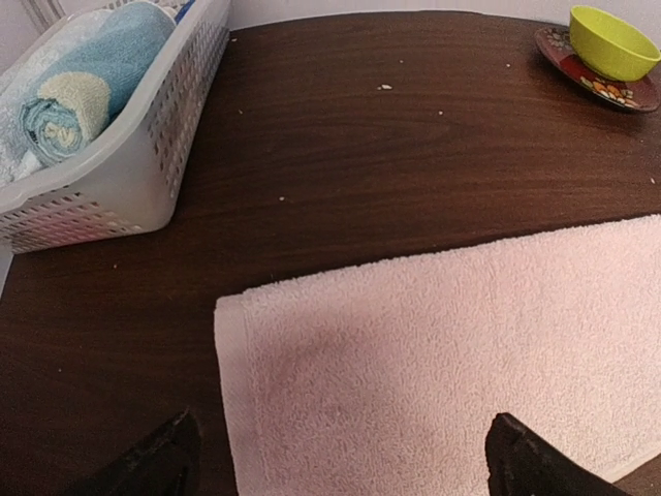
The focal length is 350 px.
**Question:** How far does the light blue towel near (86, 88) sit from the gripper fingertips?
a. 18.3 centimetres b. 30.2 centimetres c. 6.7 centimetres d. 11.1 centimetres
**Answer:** a

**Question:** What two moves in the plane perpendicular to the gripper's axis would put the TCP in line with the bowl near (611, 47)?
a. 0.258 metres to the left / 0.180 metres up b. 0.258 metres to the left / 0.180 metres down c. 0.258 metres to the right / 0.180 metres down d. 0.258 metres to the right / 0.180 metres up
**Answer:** d

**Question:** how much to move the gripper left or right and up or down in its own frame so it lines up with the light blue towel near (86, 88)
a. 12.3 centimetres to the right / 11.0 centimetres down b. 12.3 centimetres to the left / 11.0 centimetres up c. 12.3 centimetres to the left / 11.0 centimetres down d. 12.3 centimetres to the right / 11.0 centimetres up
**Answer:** b

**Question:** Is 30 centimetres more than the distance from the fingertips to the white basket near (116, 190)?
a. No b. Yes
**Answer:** b

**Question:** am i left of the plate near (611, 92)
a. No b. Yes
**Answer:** b

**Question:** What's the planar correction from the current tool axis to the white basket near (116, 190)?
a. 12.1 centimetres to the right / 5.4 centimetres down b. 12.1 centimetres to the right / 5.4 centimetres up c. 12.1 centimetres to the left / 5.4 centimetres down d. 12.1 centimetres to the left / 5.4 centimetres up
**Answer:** d

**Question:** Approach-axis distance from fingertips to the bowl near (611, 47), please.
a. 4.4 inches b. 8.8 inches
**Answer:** b

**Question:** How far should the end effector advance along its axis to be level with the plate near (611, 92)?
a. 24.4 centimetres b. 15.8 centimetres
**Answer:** a

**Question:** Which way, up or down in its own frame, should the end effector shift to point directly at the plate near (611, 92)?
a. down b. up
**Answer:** b

